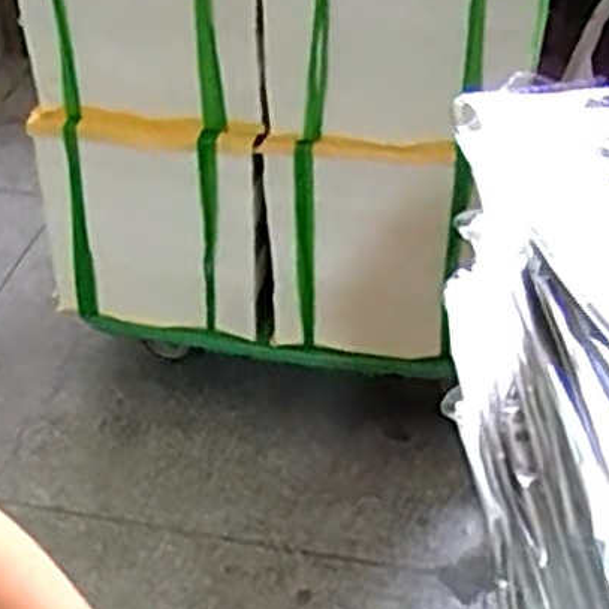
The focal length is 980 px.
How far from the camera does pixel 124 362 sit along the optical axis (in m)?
1.88

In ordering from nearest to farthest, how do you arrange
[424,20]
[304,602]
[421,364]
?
[424,20] → [304,602] → [421,364]

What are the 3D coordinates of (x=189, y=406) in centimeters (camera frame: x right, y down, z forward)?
(-21.6, 19.0, 182.0)

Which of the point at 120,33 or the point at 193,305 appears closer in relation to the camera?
the point at 120,33

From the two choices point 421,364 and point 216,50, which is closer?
point 216,50

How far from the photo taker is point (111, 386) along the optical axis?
6.053 feet

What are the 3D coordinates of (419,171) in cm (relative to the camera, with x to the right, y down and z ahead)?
(16.5, -19.3, 144.9)

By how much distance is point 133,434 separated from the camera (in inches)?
68.78

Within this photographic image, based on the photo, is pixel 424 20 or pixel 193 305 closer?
pixel 424 20

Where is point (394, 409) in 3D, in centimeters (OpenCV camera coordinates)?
(15.5, 18.5, 175.8)

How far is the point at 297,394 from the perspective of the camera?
1.83m

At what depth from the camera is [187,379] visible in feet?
6.13

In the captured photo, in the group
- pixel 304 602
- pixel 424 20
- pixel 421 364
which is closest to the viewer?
pixel 424 20

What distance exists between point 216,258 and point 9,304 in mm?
601

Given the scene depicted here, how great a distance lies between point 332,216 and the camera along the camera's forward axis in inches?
60.34

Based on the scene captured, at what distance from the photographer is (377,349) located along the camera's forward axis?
5.480 feet

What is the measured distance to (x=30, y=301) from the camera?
2010 millimetres

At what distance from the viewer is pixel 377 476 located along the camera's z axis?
65.49 inches

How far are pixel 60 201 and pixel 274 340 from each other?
0.43 meters

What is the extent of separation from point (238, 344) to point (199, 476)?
23.6cm

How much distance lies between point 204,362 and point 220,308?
273 mm

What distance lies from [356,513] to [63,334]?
0.72 m

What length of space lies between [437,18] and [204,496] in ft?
2.76
